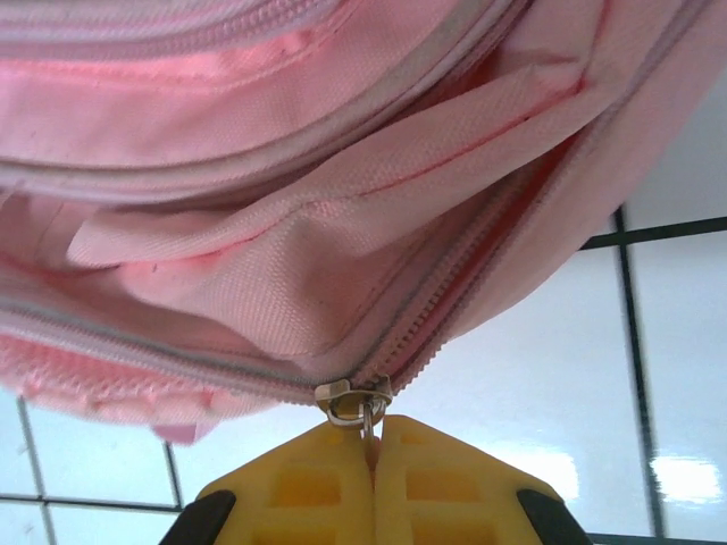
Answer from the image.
Estimate the camera's range to point (525,111).
A) 0.094 meters
B) 0.384 meters
C) 0.190 meters
D) 0.777 meters
A

Calculate the distance from point (637,190) to point (623,282).
A) 0.043 meters
B) 0.028 meters
B

how far is point (476,172) from point (105,506) in real life
A) 0.180 meters
B) 0.125 meters
C) 0.257 meters
D) 0.368 meters
C

Estimate the distance that separates point (525,111) and point (654,492).
A) 0.212 meters
B) 0.130 meters
B

